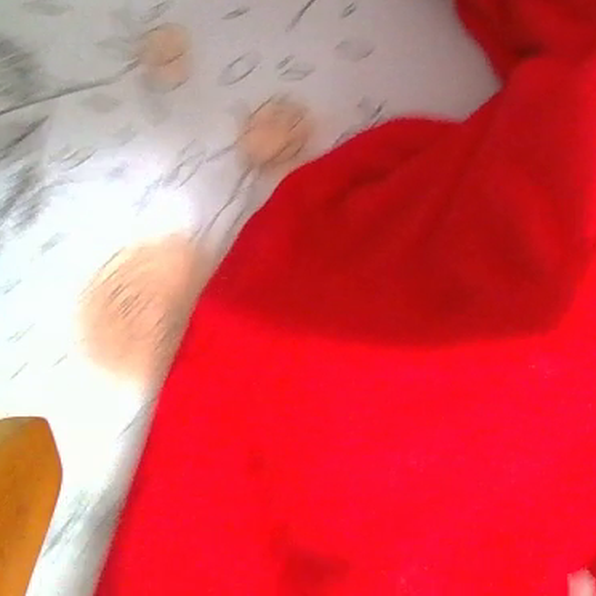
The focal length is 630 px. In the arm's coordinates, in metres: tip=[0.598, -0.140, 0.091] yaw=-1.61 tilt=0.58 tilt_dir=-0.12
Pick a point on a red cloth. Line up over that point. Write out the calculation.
Red cloth: pixel (447, 356)
Where the gripper would land: (351, 380)
Offset right in the picture ≈ 0.025 m
Offset up in the picture ≈ 0.005 m
Picture right, in the arm's axes = (cos(yaw), sin(yaw)) = (cos(-1.61), sin(-1.61)) = (-0.039, -0.999)
Picture up, in the arm's axes = (-sin(yaw), cos(yaw)) = (0.999, -0.039)
Move = offset right * picture right + offset up * picture up = 0.025 * (-0.039, -0.999) + 0.005 * (0.999, -0.039) = (0.004, -0.025) m
New position = tip + move = (0.598, -0.140) + (0.004, -0.025) = (0.602, -0.165) m
Length of the move = sqrt(0.004^2 + (-0.025)^2) = 0.025 m
Lined up before the move (within 0.02 m)? 0.025 >= 0.02, so no
